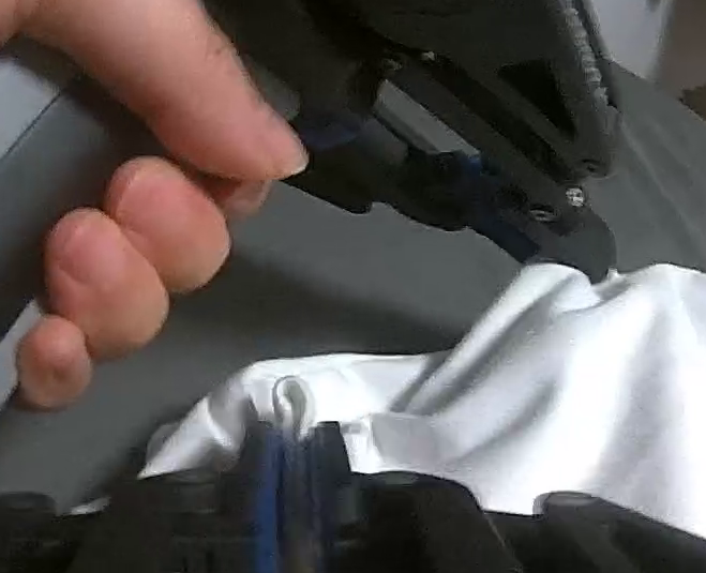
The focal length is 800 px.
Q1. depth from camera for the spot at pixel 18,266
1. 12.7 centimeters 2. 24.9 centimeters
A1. 1

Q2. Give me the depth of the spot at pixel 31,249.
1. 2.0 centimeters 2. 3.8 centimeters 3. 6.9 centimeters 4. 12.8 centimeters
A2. 4

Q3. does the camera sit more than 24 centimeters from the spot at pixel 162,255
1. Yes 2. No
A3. 2

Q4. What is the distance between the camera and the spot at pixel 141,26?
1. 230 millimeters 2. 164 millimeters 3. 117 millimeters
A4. 3

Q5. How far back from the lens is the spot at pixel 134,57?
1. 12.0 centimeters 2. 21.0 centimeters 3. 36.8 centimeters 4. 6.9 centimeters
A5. 1

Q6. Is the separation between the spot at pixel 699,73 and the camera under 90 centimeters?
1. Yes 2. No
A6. 2

